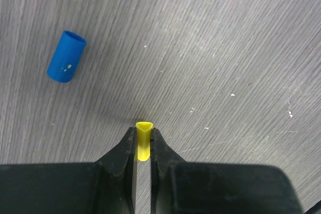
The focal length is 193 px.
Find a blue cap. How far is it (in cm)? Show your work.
Position in the image: (66, 56)
Endpoints: (56, 81), (75, 34)
Span in pixels = √((75 − 56)² + (81 − 34)²) = 51 px
Real span ≈ 3.3 cm
Depth = focal length × real span / span in pixels = 193 × 3.3 / 51 = 12.5 cm
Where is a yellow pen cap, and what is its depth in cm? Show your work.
Position in the image: (143, 141)
Endpoints: (144, 121), (144, 161)
Span in pixels = 161 − 121 = 40 px
Real span ≈ 2.9 cm
Depth = focal length × real span / span in pixels = 193 × 2.9 / 40 = 14.0 cm
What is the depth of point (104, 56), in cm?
13.4
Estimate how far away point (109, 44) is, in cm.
13.0
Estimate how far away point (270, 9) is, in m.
0.12
